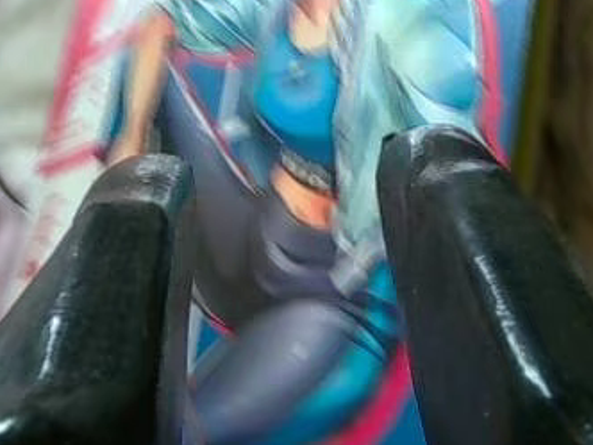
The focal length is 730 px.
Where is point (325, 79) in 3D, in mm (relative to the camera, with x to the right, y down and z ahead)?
(7, -32, 162)

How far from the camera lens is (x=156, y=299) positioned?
63 mm

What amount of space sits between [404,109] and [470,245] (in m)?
0.09

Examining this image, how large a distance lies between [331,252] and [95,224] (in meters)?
0.09

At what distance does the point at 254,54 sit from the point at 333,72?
28 millimetres

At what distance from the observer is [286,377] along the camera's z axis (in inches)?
6.03

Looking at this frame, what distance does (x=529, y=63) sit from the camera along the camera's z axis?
0.430ft

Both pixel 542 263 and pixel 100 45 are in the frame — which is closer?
pixel 542 263

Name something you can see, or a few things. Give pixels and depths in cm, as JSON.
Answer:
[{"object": "magazine cover", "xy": [327, 25], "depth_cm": 16.2}]

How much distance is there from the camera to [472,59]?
13.6cm

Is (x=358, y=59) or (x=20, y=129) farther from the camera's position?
(x=20, y=129)

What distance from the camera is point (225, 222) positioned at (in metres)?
0.17

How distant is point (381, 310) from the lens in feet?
0.49

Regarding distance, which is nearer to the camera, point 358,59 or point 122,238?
point 122,238

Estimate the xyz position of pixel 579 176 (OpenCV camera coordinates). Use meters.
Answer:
(0.051, -0.008, 0.130)

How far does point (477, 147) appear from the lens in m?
0.10

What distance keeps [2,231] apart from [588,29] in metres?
0.19

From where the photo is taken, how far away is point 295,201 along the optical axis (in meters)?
0.16
